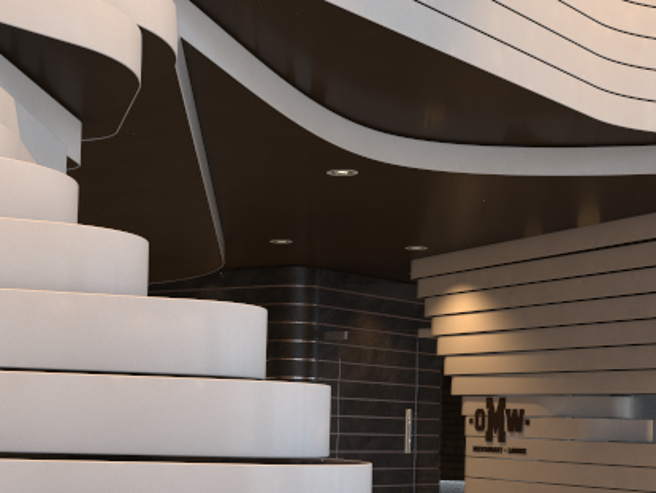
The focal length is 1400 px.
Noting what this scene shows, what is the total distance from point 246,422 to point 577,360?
27.9ft

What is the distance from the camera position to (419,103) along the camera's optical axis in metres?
7.75

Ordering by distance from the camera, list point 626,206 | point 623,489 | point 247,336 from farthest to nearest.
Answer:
point 623,489 → point 626,206 → point 247,336

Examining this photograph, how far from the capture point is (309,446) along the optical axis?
3185 millimetres

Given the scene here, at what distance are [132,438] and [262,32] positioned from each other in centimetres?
367

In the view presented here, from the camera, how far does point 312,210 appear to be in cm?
1030

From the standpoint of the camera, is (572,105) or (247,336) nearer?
(247,336)

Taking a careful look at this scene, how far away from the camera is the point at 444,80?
23.7ft

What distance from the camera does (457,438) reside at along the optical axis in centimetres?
1294

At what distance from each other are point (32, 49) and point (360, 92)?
10.4 ft

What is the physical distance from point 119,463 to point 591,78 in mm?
5755

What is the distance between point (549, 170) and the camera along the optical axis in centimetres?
883

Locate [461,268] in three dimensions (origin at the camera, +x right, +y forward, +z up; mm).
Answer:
(1149, 12516, -207)

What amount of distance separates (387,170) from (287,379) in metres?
5.34

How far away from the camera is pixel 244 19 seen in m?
6.15

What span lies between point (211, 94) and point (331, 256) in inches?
253

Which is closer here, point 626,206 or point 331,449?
point 626,206

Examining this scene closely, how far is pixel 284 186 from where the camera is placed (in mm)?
9284

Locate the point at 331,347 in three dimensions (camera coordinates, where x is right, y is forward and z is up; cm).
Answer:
(4, 1390, -100)

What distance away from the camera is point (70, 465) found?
8.99ft

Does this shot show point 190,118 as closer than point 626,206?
Yes

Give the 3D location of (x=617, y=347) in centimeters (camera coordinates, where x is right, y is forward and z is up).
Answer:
(215, 1089, -78)

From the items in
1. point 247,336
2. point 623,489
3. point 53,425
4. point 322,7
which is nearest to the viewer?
point 53,425
